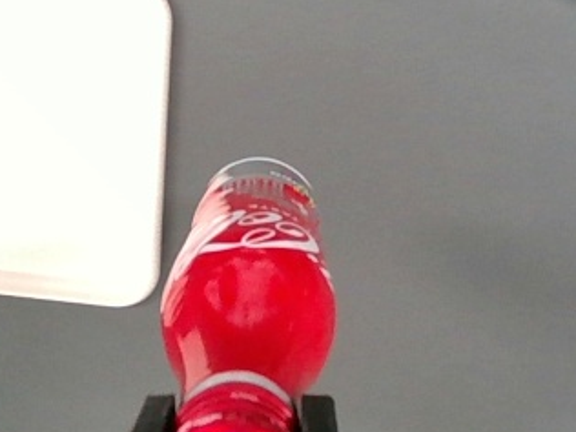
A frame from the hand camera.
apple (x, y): Can't see any apple
pixel of the coke bottle: (248,292)
the spot at pixel (274,292) z-depth (cm): 19.5
